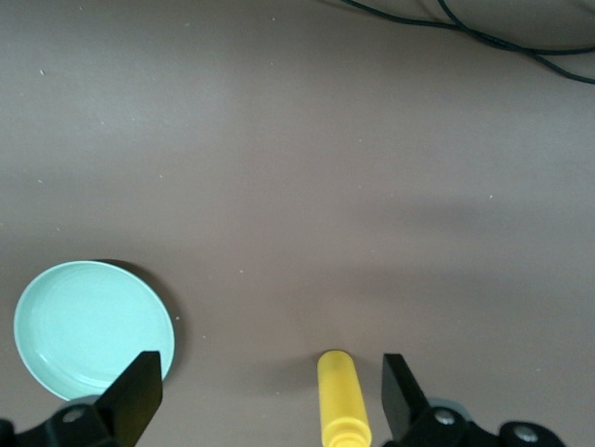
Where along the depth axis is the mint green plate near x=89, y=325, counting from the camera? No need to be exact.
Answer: ~48 centimeters
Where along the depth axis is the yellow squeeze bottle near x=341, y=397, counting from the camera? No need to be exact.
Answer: ~40 centimeters
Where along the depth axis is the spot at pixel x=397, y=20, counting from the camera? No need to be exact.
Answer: ~41 centimeters
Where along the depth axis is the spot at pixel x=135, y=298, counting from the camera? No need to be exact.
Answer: ~47 centimeters
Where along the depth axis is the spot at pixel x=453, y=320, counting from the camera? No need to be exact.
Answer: ~48 centimeters
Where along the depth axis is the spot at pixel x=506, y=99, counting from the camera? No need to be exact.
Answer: ~43 centimeters
